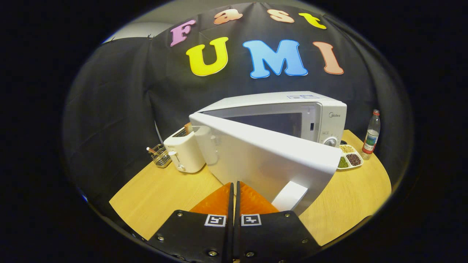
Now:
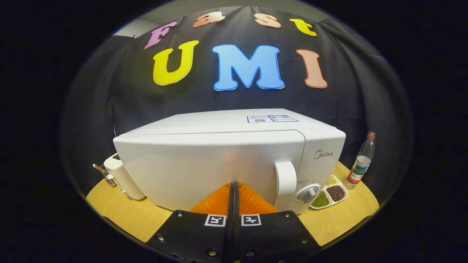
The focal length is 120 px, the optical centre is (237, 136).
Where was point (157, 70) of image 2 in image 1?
[194, 63]
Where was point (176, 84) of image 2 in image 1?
[216, 74]
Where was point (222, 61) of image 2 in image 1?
[254, 54]
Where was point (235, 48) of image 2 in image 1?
[262, 43]
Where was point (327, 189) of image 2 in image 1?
[346, 156]
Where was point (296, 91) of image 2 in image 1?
[318, 77]
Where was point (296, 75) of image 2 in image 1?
[316, 64]
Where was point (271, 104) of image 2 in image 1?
[299, 88]
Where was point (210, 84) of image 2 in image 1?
[247, 74]
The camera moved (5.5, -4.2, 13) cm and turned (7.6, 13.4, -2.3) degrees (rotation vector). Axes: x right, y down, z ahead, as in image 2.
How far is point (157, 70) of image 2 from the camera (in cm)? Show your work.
In image 1: (194, 63)
Lens distortion: too large to triangulate
Estimated depth ≈ 47.9 cm
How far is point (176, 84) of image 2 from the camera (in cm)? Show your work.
In image 1: (216, 74)
Lens distortion: too large to triangulate
Estimated depth ≈ 51.7 cm
